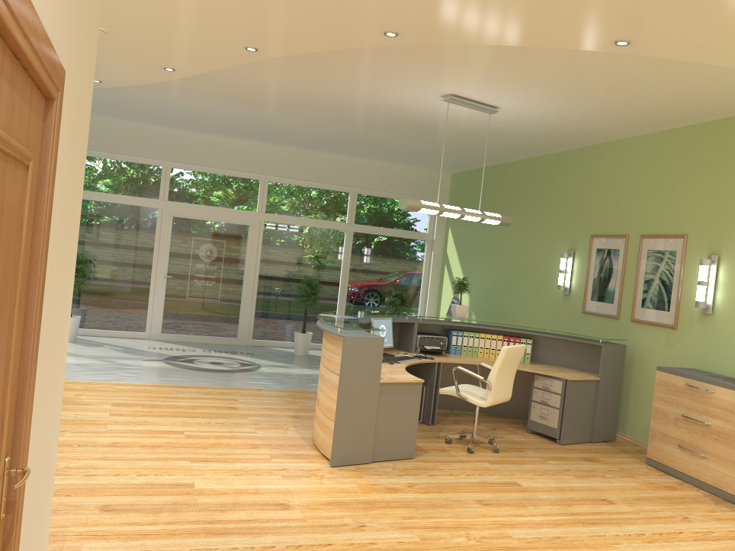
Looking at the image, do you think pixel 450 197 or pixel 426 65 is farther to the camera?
pixel 450 197

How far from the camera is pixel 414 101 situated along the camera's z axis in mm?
7451

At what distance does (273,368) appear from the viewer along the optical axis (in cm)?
982

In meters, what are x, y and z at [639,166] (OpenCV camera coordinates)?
(3.16, -1.27, 7.85)

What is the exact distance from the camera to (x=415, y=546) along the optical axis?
4133 millimetres

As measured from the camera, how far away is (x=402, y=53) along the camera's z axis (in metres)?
5.80

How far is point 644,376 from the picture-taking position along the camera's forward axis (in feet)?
24.5

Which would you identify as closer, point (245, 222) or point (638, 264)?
point (638, 264)

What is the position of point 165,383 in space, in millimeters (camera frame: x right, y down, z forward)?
(-2387, 1281, 8016)

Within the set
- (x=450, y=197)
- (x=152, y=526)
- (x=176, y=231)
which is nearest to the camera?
(x=152, y=526)

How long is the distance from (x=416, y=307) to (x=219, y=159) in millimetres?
4518

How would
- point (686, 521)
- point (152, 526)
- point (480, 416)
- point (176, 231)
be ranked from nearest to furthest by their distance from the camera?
point (152, 526) → point (686, 521) → point (480, 416) → point (176, 231)

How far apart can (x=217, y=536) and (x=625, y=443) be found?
16.7 ft

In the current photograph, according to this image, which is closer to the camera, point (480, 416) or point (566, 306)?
point (480, 416)

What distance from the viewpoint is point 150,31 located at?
17.9 ft

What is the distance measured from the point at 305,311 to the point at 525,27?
765cm

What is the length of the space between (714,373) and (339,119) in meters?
5.30

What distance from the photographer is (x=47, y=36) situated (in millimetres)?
1476

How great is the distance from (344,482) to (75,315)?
693 cm

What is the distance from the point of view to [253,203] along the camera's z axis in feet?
38.6

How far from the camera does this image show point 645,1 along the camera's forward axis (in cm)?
387

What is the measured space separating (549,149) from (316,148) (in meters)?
4.04

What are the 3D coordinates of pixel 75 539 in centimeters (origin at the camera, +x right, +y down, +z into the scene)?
(-161, 146, 375)
